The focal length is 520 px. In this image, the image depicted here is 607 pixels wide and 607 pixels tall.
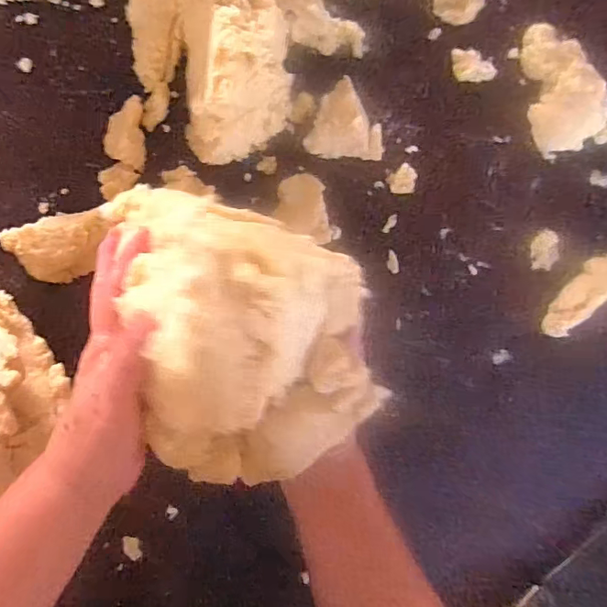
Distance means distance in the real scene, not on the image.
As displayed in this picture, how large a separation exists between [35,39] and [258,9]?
0.225 m

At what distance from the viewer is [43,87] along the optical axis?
444 mm

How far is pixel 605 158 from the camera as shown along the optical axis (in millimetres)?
540

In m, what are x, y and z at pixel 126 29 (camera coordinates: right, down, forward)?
(-0.163, -0.253, 0.444)

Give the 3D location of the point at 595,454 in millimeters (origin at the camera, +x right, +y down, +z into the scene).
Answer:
(245, 132, 543)

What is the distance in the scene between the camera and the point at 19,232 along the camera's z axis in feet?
1.345

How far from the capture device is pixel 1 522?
0.888 ft

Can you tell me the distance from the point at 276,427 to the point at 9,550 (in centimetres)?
18.0

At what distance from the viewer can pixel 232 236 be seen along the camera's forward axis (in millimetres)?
289

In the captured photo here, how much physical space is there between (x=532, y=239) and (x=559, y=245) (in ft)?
0.070

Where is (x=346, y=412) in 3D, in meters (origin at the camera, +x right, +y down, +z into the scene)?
(0.022, 0.069, 0.355)

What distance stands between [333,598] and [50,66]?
0.510m

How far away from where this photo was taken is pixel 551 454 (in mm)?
561

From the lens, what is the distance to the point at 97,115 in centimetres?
45.6

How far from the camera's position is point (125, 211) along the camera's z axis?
33.3 cm

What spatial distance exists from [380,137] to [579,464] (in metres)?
0.347

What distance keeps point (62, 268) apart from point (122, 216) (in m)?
0.126

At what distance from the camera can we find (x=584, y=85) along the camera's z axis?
0.503 m
